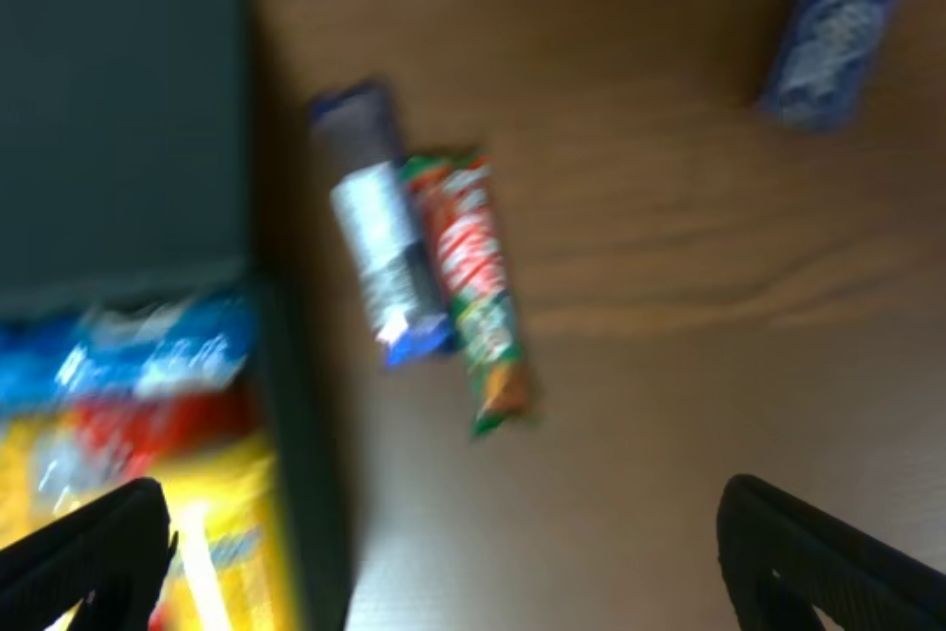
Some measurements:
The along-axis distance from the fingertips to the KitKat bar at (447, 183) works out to 211 mm.
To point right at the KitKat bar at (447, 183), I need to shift 4 mm right and 13 mm up.
